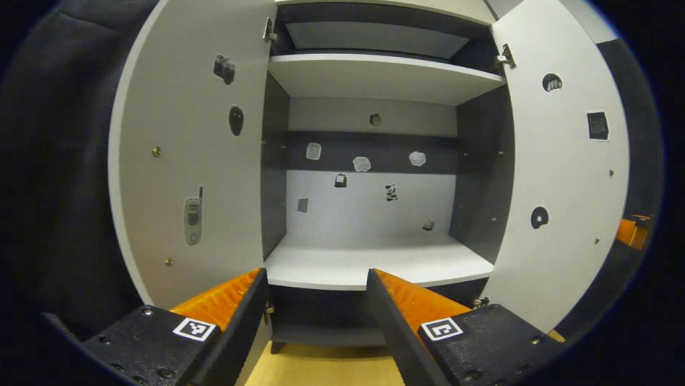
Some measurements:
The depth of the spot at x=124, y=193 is 8.9 centimeters.
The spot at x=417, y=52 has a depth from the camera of 53.4 centimeters.
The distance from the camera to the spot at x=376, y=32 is 43.9 centimeters.
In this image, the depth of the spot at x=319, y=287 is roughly 37.6 centimeters.
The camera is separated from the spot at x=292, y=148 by 61.3 centimeters.
